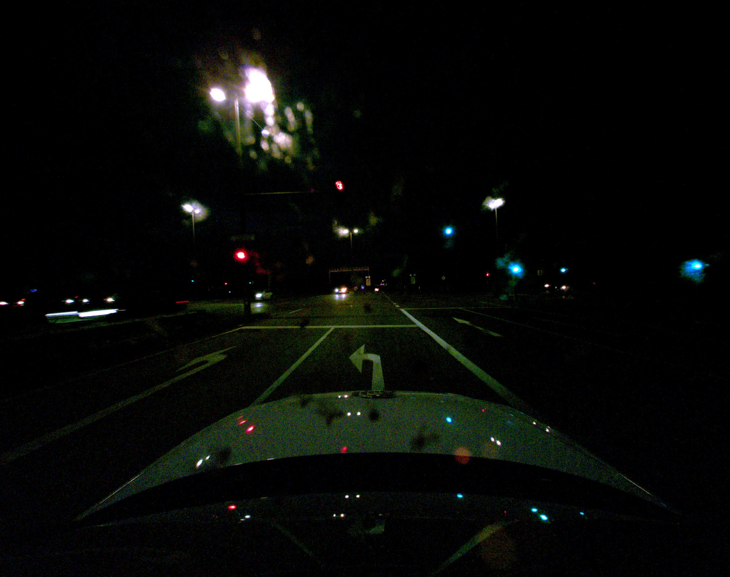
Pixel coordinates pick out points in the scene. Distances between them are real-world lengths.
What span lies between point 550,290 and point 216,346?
42503mm

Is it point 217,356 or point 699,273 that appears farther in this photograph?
point 699,273

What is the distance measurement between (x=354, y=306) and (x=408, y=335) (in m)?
13.3

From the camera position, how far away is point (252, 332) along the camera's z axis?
9656mm

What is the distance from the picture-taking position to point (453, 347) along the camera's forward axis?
6.70 metres

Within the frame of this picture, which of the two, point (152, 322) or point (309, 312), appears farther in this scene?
point (309, 312)

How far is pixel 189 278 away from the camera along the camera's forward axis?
32952mm

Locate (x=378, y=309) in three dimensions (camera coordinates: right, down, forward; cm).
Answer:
(55, 147, 1820)

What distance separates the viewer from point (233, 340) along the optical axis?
824cm

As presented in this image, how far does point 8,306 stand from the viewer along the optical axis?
2425 centimetres

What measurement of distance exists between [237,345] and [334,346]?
272 cm

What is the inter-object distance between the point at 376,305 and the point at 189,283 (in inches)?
984

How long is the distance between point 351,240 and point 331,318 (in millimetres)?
36534

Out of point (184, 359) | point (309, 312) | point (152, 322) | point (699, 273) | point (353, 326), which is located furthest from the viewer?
point (699, 273)

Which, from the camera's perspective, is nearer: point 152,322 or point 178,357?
point 178,357

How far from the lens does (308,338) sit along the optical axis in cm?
820

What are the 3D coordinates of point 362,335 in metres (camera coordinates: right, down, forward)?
(-0.24, 1.51, 8.65)

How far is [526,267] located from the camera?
5646 centimetres

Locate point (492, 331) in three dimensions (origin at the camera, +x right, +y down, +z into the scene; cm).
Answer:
(400, 142, 890)

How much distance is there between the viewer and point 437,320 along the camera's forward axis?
11945mm

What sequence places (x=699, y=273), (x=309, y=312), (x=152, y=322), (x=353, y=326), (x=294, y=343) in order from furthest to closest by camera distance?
(x=699, y=273) > (x=309, y=312) > (x=353, y=326) > (x=152, y=322) > (x=294, y=343)

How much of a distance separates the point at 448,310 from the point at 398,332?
851 centimetres

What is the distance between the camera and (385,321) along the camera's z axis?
1186 cm
